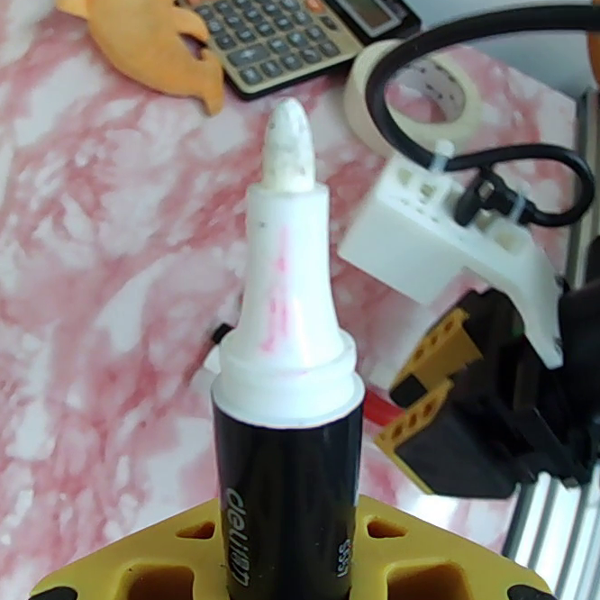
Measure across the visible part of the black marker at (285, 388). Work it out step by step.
Actual span: about 1.4 cm
Opposite edges: (212, 388), (363, 388)
Span in pixels = 363 - 212 = 151 px
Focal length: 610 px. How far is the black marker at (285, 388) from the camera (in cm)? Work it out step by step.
Distance = focal length * actual span / span in pixels = 610 * 1.4 / 151 = 5.7 cm
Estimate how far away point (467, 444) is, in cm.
21.7
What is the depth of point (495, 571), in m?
0.064
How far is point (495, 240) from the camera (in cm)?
21.2
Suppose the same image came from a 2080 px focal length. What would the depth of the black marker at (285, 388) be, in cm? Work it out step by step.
Distance = focal length * actual span / span in pixels = 2080 * 1.4 / 151 = 19.3 cm
